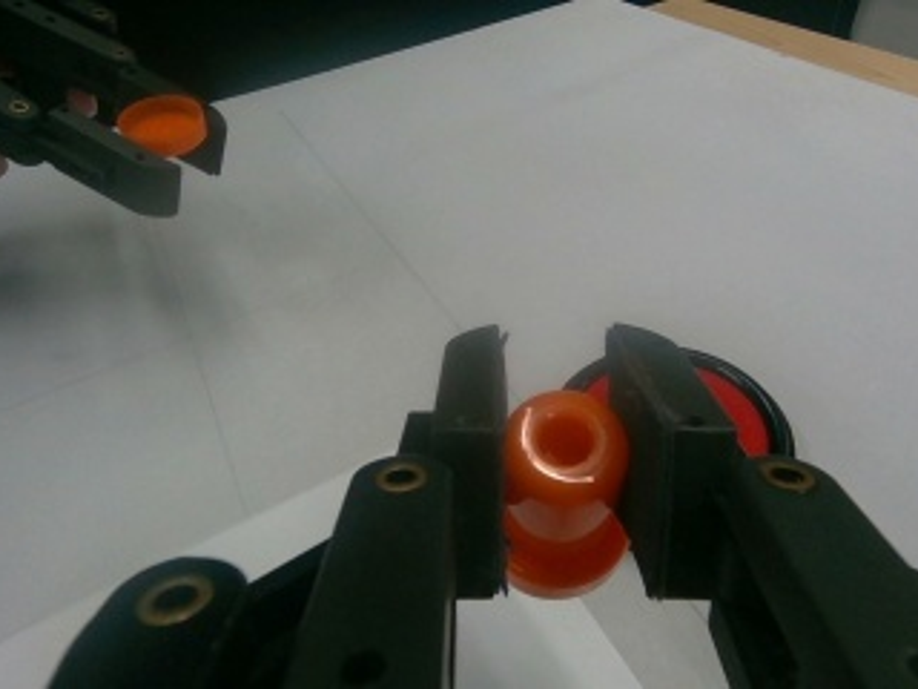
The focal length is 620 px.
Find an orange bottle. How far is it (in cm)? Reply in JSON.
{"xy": [566, 446], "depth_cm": 9.1}
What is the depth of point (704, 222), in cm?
27.4
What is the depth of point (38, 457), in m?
0.211
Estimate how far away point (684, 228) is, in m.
0.272
